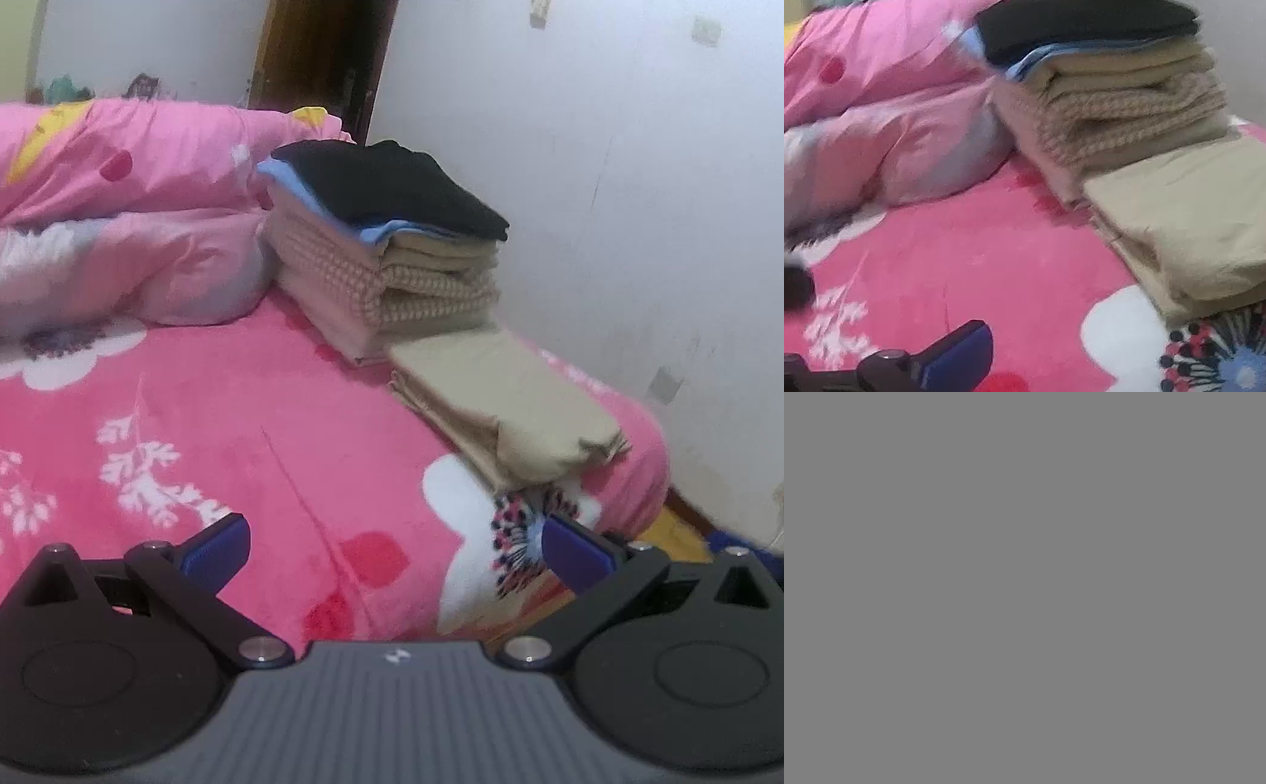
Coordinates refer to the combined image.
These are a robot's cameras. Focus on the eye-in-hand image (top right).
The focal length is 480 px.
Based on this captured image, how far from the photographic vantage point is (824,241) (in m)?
0.657

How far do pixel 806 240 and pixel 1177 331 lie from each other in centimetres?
56.3

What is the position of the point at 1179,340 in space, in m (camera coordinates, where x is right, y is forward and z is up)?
(0.108, 0.324, -0.104)

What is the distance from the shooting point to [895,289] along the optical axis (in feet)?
1.575

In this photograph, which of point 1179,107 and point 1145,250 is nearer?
point 1145,250

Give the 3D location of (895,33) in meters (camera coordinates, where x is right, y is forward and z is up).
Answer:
(-0.215, 0.725, 0.253)

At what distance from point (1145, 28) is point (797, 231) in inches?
23.00

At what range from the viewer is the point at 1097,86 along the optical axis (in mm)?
499

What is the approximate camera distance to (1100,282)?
0.408 meters

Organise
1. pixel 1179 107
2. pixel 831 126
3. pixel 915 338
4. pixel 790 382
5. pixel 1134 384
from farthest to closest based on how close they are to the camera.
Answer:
pixel 831 126 > pixel 1179 107 > pixel 915 338 > pixel 1134 384 > pixel 790 382

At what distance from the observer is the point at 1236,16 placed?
1523mm

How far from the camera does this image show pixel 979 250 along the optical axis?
0.522 meters

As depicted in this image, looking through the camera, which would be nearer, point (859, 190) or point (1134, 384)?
point (1134, 384)

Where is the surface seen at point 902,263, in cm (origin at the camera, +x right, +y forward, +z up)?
(-14.0, 53.1, -7.3)

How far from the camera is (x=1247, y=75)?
1567 millimetres

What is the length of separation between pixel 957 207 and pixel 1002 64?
0.752 ft

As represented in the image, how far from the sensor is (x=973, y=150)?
696 mm

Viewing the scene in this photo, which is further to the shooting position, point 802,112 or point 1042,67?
point 802,112

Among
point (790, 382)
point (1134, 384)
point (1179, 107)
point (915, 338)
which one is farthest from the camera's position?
point (1179, 107)

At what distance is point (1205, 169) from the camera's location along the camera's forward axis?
0.468 meters

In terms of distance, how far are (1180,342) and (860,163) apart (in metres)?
0.510

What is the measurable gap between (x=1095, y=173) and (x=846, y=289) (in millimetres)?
308

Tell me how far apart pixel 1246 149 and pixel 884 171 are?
485 mm
